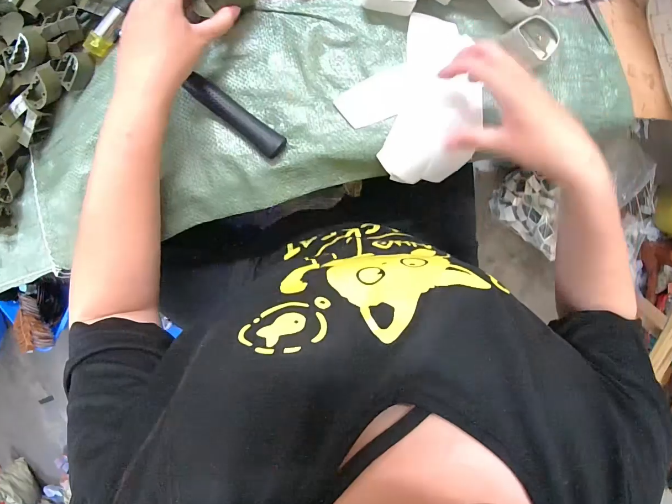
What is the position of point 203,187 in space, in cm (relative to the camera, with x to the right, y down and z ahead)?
(-13.6, -6.9, 33.2)

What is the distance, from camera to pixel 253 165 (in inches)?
12.86

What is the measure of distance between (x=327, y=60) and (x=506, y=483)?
37.4cm

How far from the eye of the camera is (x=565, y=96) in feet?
1.078

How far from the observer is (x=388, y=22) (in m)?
0.301

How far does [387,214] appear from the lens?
0.550 m

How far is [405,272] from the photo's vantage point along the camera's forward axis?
0.255 meters

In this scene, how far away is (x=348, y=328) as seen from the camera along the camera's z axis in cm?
22.3

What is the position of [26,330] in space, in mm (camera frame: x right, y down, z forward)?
(-1231, 280, 910)

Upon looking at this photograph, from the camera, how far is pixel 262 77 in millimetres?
308

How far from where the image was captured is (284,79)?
0.311 m

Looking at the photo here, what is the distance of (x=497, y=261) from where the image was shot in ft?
4.009

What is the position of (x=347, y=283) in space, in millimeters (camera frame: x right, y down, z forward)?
(8, 24, 256)
